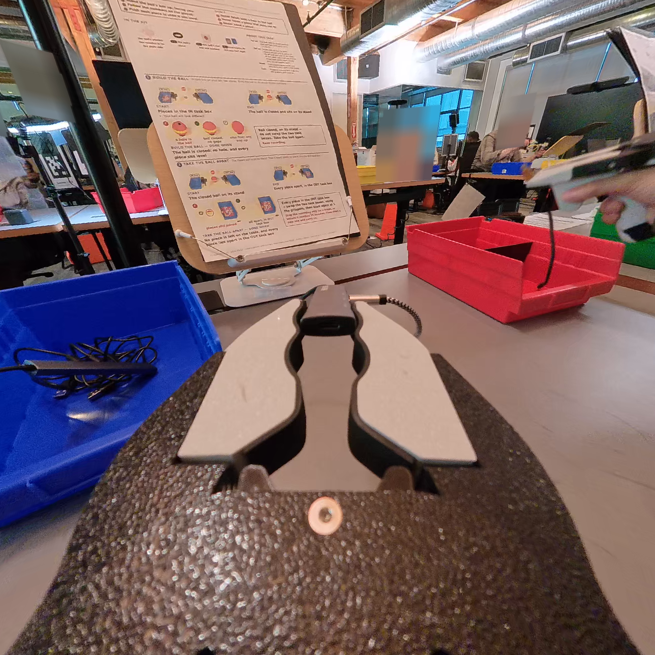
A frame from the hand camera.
what is distance of the spot at (253,195) to the camera
I need it in centimeters. Digits only.
44.2

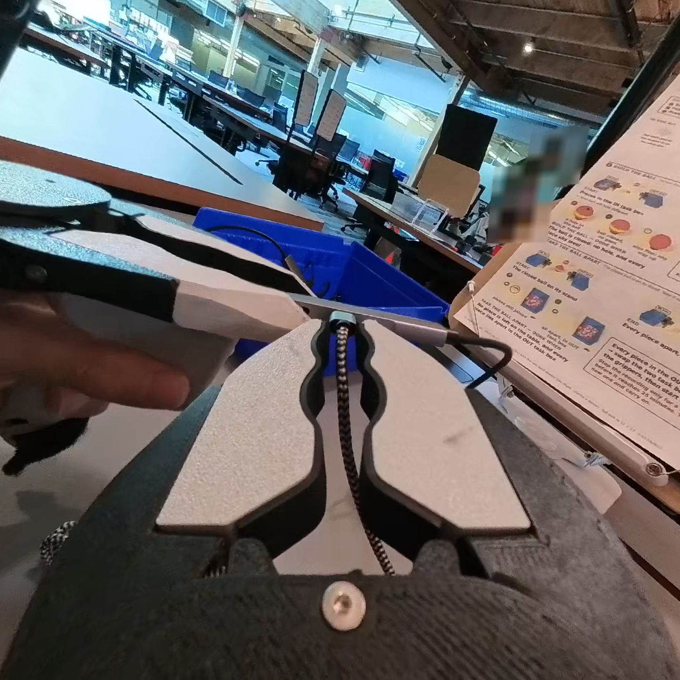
what is distance of the spot at (163,200) to the camera
I need it in centimeters. Digits only.
69.4

